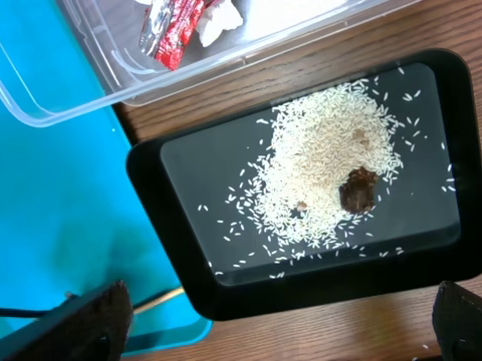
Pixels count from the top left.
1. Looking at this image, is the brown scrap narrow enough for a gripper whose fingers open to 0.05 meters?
Yes
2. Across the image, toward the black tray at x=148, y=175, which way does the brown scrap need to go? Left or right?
Left
